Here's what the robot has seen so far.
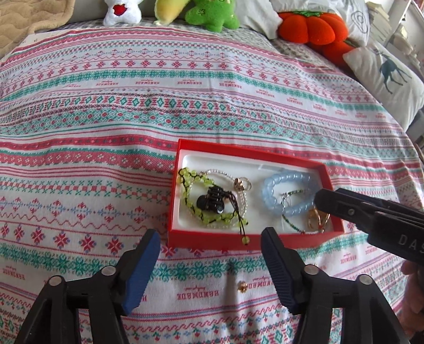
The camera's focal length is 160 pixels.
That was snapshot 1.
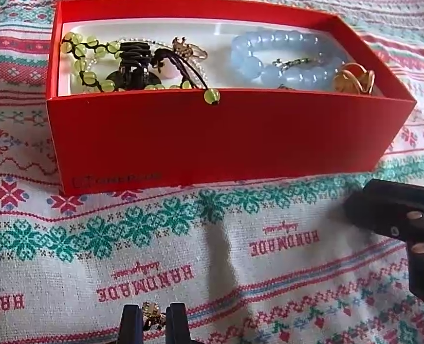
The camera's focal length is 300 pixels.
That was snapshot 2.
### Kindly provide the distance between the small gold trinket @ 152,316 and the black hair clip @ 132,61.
The estimated distance from the black hair clip @ 132,61 to the small gold trinket @ 152,316 is 107 mm.

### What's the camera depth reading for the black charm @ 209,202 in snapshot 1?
The black charm @ 209,202 in snapshot 1 appears at a camera distance of 165 mm.

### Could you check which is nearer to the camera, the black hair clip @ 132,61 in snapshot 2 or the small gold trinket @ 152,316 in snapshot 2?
Of the black hair clip @ 132,61 in snapshot 2 and the small gold trinket @ 152,316 in snapshot 2, the shallower in depth is the small gold trinket.

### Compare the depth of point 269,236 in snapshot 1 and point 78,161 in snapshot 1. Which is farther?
Comparing point 78,161 in snapshot 1 and point 269,236 in snapshot 1, the more distant object is point 78,161 in snapshot 1.

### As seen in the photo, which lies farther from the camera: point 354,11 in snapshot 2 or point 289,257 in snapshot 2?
Between point 354,11 in snapshot 2 and point 289,257 in snapshot 2, the greater distance from the camera belongs to point 354,11 in snapshot 2.

